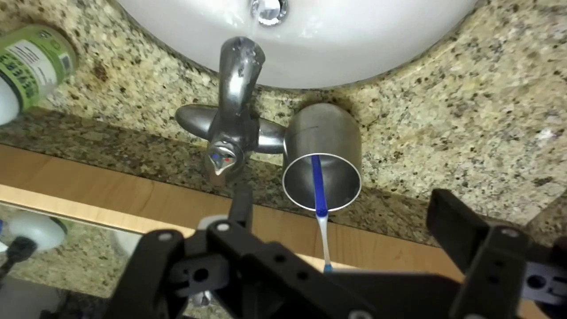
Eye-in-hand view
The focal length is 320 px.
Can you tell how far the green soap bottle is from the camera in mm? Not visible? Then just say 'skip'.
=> approximately 329 millimetres
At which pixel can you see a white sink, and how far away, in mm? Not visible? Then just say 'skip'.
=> (336, 58), 379 millimetres
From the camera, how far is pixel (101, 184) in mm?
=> approximately 375 millimetres
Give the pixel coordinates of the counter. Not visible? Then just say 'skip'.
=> (452, 111)
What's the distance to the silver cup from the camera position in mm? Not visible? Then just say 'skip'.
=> approximately 335 millimetres
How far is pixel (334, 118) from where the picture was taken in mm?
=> approximately 351 millimetres
